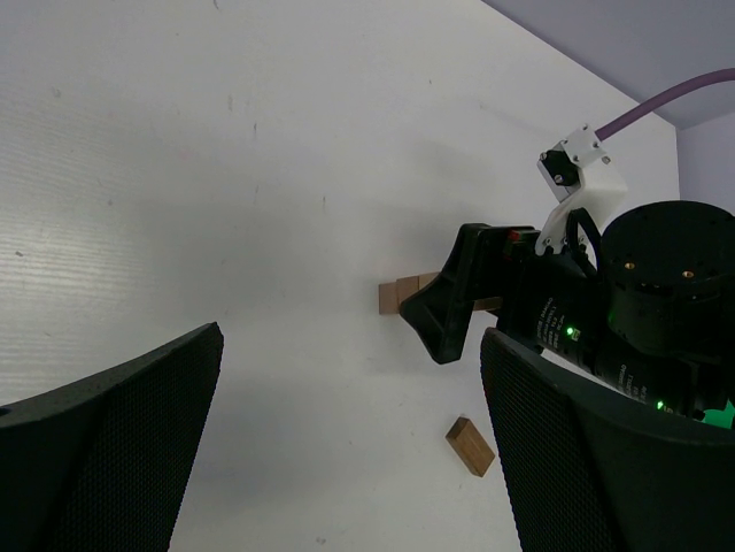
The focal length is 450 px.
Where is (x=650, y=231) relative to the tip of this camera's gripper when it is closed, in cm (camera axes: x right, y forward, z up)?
(13.7, 5.5, 3.9)

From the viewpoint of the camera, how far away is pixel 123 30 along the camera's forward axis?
13.38 inches

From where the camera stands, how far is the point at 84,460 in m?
0.08

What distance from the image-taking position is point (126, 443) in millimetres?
92

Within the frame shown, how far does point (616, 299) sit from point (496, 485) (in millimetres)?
366

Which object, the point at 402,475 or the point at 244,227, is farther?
the point at 402,475

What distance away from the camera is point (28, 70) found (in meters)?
0.30

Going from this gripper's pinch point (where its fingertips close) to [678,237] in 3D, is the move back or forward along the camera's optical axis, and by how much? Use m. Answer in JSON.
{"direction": "forward", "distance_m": 0.048}

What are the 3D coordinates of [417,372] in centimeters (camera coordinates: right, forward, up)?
(5.3, 45.8, -9.5)

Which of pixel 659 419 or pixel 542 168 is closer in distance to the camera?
pixel 659 419

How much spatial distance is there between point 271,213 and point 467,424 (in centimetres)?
29.3

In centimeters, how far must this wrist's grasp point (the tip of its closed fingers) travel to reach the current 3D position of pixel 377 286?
29.3

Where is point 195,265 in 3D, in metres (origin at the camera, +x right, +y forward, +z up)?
(-0.134, 0.353, 0.011)

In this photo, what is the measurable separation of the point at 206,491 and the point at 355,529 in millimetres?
144

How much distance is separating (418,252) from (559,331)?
21.5cm

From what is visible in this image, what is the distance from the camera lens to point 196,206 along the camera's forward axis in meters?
0.36

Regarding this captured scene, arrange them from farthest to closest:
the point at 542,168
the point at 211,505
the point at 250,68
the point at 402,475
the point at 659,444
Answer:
the point at 402,475, the point at 250,68, the point at 211,505, the point at 542,168, the point at 659,444

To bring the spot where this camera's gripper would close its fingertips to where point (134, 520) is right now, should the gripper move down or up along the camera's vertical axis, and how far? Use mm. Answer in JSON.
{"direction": "down", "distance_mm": 34}

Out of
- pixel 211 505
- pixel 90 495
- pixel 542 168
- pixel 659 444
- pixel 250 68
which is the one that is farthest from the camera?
pixel 250 68

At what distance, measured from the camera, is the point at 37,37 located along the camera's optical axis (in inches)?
12.20

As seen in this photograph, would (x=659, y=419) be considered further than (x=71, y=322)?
No

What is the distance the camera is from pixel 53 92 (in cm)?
31.2

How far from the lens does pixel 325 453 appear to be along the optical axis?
395 millimetres

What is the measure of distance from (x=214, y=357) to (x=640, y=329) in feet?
0.63

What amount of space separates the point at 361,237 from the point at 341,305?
0.228 ft

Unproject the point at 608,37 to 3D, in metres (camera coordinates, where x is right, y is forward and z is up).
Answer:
(0.347, 0.636, 0.345)

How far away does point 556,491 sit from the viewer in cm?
8.7
